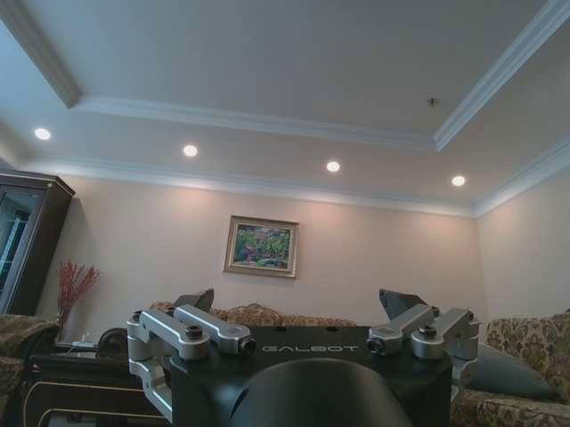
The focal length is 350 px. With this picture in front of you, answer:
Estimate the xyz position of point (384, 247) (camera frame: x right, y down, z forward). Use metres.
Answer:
(1.209, 0.379, 4.065)

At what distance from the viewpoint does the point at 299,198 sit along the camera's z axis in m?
4.201

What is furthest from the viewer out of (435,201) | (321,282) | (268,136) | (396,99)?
(435,201)

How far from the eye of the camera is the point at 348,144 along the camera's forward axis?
3402 mm

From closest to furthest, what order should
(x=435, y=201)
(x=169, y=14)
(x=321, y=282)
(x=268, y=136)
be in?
(x=169, y=14) < (x=268, y=136) < (x=321, y=282) < (x=435, y=201)

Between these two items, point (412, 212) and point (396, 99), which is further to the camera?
point (412, 212)

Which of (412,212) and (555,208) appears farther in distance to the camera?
(412,212)

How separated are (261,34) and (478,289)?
3568 millimetres

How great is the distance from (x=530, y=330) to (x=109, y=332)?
293.2 cm

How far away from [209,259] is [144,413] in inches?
97.65

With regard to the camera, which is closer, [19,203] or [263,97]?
[263,97]

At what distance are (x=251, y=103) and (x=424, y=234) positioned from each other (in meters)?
2.564

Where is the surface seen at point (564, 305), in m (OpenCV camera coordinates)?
(2.430, 0.776, 2.955)

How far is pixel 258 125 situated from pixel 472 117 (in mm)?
1853

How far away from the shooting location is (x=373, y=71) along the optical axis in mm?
2684

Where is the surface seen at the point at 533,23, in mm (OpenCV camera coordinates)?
(1599, -1214, 2182)

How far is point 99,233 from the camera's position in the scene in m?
3.820

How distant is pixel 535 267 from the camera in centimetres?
332.8

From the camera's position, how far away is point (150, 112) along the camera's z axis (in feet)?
10.632

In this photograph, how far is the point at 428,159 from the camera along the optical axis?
3.555 m

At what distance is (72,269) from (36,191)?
0.878 meters

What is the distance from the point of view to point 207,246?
3879 mm

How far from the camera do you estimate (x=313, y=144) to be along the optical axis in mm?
3451
